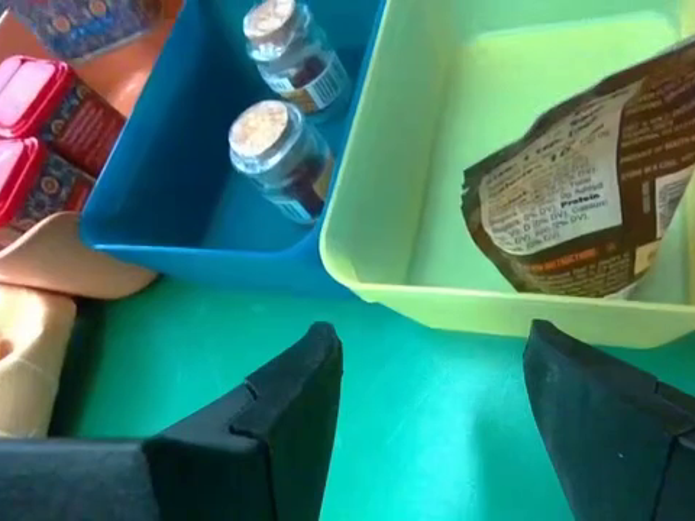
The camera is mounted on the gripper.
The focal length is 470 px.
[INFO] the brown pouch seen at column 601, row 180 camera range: 14.2 cm
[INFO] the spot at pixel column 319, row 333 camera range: 9.9 cm
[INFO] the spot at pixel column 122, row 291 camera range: 29.1 cm
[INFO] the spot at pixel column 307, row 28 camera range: 25.1 cm
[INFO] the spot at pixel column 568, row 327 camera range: 16.4 cm
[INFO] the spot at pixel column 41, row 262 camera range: 23.5 cm
